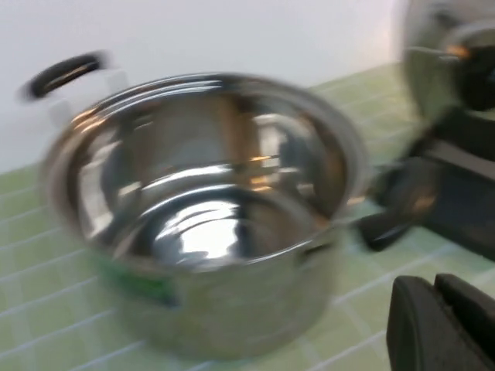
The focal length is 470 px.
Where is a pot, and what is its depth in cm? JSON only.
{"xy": [209, 187], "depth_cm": 48.0}
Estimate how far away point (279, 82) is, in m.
0.406
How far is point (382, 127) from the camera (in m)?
0.611
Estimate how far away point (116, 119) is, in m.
0.411
